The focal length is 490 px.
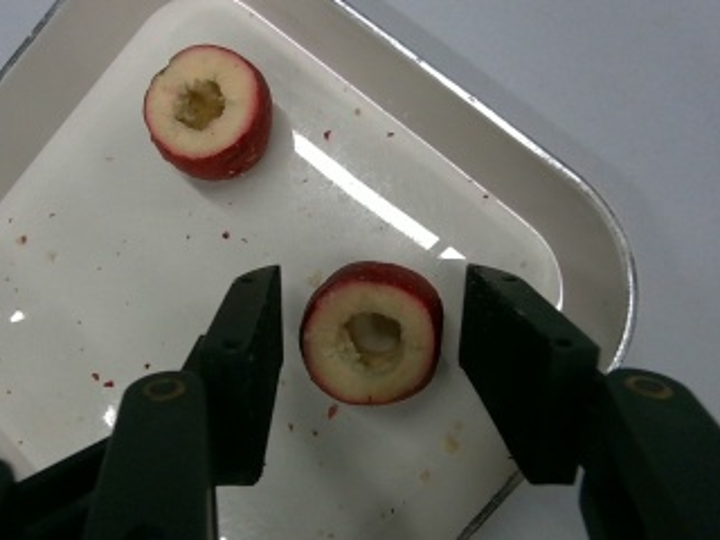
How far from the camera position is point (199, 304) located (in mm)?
121

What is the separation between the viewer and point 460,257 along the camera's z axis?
11.6cm

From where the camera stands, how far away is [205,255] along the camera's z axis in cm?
12.2

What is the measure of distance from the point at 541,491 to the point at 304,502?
0.054m

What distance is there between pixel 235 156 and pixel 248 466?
67 millimetres

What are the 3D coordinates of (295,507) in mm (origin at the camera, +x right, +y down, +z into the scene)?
(-15, 56, 115)

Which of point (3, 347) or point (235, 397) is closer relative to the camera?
point (235, 397)

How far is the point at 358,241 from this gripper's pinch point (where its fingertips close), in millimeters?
15

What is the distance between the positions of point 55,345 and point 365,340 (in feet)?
0.282

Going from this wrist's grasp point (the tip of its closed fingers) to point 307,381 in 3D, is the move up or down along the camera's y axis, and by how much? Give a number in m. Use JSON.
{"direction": "down", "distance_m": 0.020}

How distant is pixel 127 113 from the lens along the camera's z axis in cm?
12.9

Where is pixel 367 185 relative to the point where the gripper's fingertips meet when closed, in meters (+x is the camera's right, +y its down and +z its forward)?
(0.000, -0.027, 0.006)

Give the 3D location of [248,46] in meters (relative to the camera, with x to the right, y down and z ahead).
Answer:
(-0.029, -0.059, 0.126)

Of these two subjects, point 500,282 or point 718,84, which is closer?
point 500,282

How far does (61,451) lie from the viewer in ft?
0.403

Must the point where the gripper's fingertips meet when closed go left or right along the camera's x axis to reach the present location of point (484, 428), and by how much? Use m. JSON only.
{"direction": "right", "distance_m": 0.026}

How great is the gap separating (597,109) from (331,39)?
6.5 cm

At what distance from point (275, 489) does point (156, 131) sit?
88mm

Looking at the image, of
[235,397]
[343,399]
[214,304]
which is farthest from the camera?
[214,304]

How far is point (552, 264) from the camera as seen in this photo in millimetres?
113

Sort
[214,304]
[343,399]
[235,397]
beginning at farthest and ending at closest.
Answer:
[214,304]
[343,399]
[235,397]

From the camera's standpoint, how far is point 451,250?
0.381 feet

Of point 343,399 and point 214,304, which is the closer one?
point 343,399

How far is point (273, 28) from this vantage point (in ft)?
0.412

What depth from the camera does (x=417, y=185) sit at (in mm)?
118

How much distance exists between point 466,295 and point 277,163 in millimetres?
59

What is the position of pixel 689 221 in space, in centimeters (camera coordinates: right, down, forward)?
(7.4, -1.1, 11.4)
